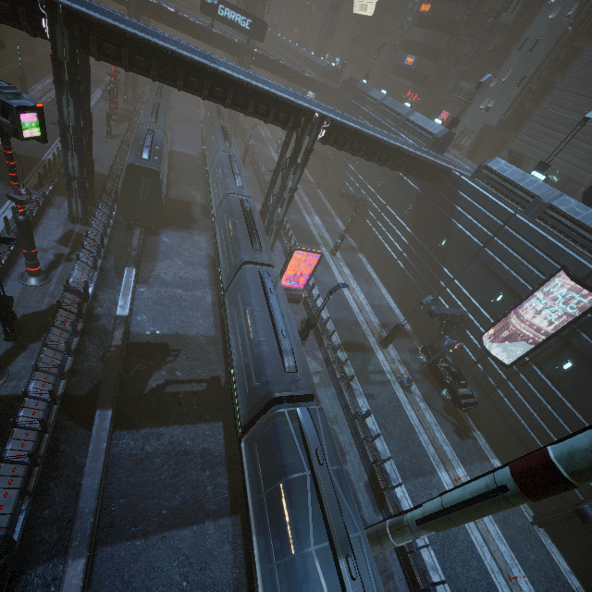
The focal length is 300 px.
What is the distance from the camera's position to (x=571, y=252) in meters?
17.2

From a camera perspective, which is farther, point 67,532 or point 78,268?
point 78,268

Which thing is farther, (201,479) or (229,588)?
(201,479)

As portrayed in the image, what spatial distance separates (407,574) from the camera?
41.8 feet

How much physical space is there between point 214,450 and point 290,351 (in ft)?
22.3

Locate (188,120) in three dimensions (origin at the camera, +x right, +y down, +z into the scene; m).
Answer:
(-17.73, -28.83, 48.69)

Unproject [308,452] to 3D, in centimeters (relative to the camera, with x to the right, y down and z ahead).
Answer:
(42, 522, 985)

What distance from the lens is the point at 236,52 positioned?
38969 millimetres

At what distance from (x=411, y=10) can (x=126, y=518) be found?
69.2 m

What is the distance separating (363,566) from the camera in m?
12.5

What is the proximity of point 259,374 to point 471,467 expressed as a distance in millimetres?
15224

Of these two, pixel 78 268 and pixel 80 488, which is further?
pixel 78 268

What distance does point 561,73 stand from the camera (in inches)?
1232

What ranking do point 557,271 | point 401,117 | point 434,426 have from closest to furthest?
point 557,271 < point 434,426 < point 401,117

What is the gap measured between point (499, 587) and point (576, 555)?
5.88 meters

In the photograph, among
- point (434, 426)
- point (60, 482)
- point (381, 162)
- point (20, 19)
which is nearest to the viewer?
point (60, 482)

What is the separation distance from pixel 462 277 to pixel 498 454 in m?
12.5

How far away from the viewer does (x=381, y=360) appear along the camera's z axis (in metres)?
22.4

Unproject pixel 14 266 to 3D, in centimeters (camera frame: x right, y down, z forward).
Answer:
(-1564, -162, 1644)

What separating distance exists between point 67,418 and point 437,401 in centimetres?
2200

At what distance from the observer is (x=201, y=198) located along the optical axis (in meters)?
32.0

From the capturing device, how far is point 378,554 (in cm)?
1307

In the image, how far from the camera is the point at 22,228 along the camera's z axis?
1422 cm
